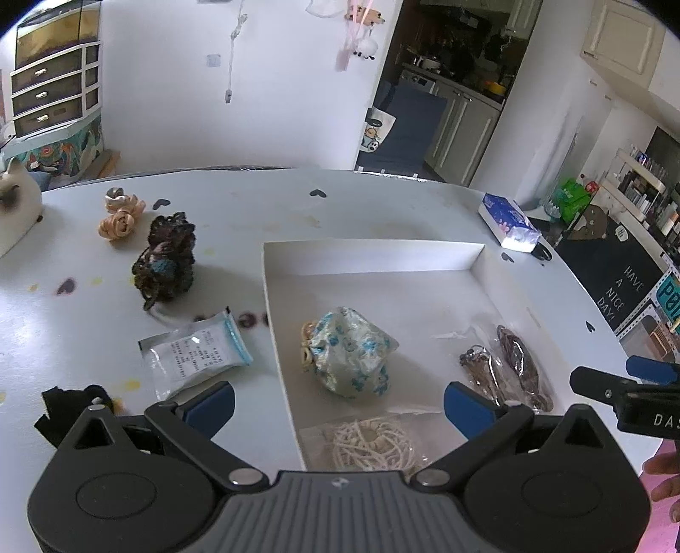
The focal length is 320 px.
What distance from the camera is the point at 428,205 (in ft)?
1.86

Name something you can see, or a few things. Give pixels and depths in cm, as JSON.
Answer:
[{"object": "white tabletop", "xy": [383, 203], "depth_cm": 52.8}]

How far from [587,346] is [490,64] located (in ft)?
9.29

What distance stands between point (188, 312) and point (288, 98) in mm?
1146

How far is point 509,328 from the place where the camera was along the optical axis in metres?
0.39

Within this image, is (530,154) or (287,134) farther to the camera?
(530,154)

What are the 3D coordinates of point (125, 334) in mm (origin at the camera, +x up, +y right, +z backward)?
(-24, -216, -268)

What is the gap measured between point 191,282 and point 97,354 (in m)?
0.13

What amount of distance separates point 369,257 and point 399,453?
0.764ft

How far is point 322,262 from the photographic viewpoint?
0.36 meters

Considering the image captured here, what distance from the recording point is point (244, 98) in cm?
101.0

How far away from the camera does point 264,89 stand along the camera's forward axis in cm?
100.5

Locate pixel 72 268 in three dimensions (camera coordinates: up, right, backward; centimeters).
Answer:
(5.5, -34.3, -30.0)

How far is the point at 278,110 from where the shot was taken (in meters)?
1.09

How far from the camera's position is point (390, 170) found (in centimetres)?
153.1

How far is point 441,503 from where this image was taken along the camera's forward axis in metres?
0.05

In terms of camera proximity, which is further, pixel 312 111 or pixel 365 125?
pixel 365 125

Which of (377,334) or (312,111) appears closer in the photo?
(377,334)
